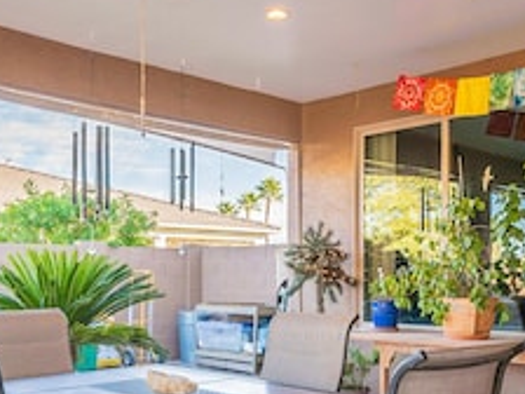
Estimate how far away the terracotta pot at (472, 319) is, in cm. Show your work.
Edge pixels: (443, 320), (495, 319)
Actual size ≈ 34.3 cm
Size in the image = √((495 − 443)² + (320 − 319)²) = 52 px
Focal length ≈ 690 px
Depth = focal length × actual size / size in the image = 690 × 34.3 / 52 = 455.1 cm
